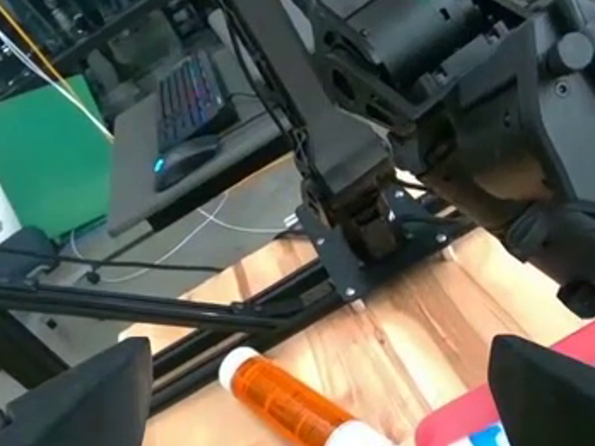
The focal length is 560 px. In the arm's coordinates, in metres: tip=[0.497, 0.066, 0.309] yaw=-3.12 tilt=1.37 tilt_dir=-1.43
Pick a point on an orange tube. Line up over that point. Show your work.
Orange tube: at (296, 412)
Going straight down, the gripper lands: below the picture
Offset right in the picture ≈ -0.142 m
Offset up in the picture ≈ 0.232 m
Picture right, in the arm's axes = (cos(yaw), sin(yaw)) = (cos(-3.12), sin(-3.12)) = (-1.000, -0.022)
Picture up, in the arm's axes = (-sin(yaw), cos(yaw)) = (0.022, -1.000)
Move = offset right × picture right + offset up × picture up = -0.142 × (-1.000, -0.022) + 0.232 × (0.022, -1.000) = (0.147, -0.229) m
Target = tip + move = (0.497, 0.066) + (0.147, -0.229) = (0.644, -0.163) m
Length of the move = √(0.147² + (-0.229)²) = 0.272 m
Lined up already (within 0.02 m)? 0.272 ≥ 0.02, so no
